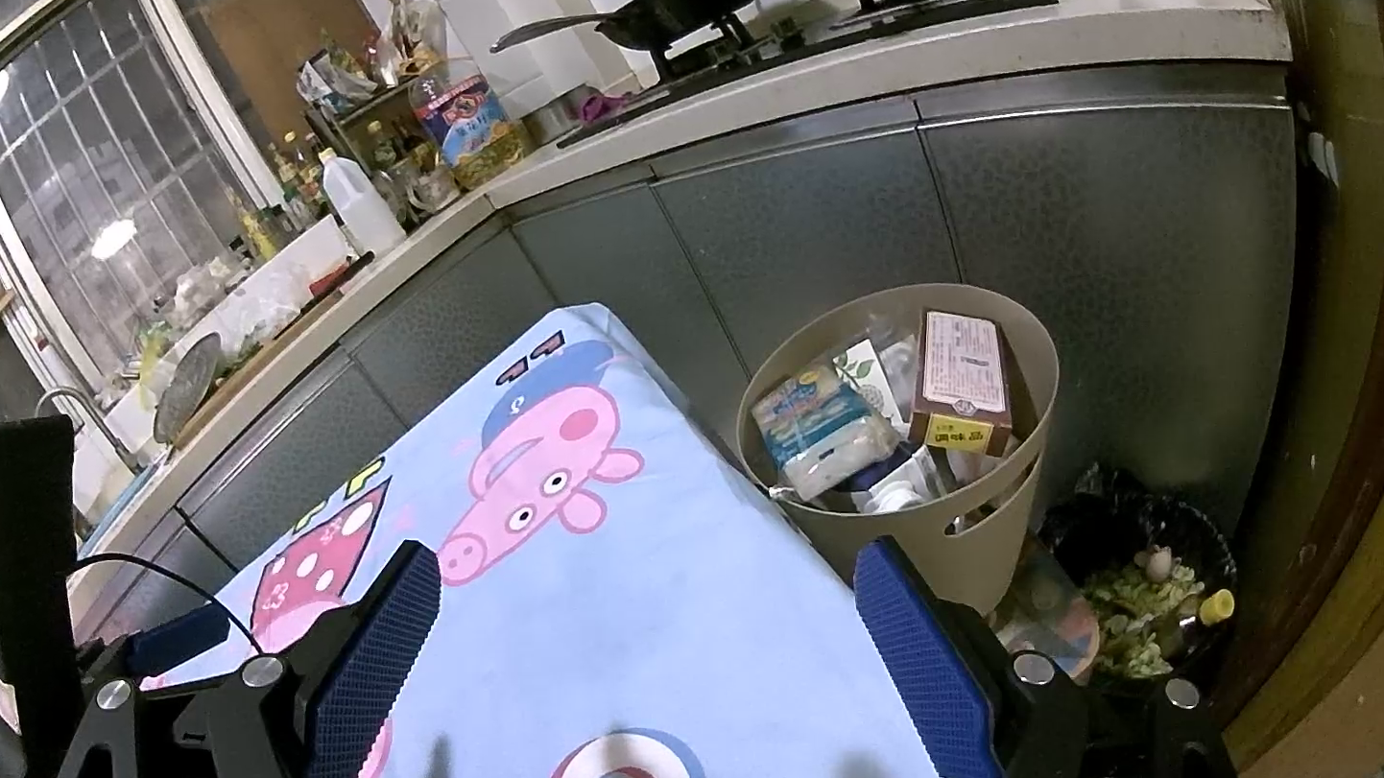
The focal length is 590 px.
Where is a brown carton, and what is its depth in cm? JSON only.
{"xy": [963, 381], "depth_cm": 31.0}
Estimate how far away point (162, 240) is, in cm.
116.1
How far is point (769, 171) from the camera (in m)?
0.616
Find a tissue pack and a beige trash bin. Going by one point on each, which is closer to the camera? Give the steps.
Tissue pack: pixel (819, 428), depth ~ 32.2 cm
Beige trash bin: pixel (1016, 497), depth ~ 28.6 cm
Depths: 28.6 < 32.2
Closer: beige trash bin
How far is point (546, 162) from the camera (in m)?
0.840
